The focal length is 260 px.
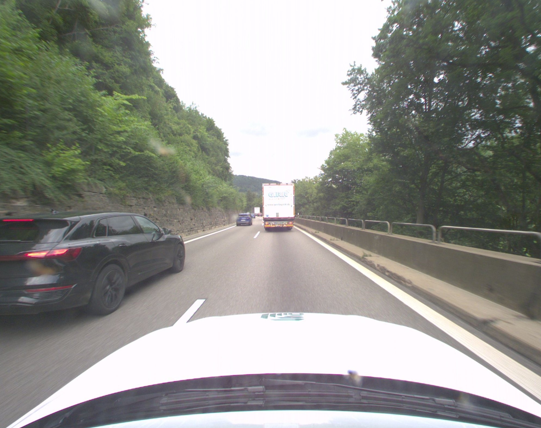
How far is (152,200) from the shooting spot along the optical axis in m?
14.1

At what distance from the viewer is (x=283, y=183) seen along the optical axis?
20.6 metres

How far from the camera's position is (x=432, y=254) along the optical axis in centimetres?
562

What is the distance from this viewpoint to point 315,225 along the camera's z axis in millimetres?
22197

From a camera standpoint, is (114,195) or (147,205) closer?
(114,195)

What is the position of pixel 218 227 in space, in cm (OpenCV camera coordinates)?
(-554, 147, 2819)

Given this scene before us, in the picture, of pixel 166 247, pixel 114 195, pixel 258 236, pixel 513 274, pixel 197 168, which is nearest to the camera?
pixel 513 274

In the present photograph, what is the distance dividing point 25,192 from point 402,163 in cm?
1808

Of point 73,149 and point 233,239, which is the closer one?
point 73,149

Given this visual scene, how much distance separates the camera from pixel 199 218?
71.7 feet

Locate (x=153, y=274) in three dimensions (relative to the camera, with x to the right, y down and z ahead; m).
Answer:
(-2.47, 1.26, 5.66)

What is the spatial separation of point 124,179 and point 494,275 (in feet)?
42.7

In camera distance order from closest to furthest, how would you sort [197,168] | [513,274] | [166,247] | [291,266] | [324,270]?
[513,274]
[166,247]
[324,270]
[291,266]
[197,168]

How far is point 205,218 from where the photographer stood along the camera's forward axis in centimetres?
2373

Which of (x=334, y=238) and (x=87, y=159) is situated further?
(x=334, y=238)

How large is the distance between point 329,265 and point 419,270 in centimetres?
236

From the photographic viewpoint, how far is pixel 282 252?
10.3m

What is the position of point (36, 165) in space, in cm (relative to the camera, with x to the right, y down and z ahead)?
(-646, -133, 749)

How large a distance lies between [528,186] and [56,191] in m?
24.1

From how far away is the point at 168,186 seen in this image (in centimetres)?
1706

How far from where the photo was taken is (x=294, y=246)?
12.3 m

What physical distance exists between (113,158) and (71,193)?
10.7 feet

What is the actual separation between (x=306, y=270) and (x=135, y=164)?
10121 mm
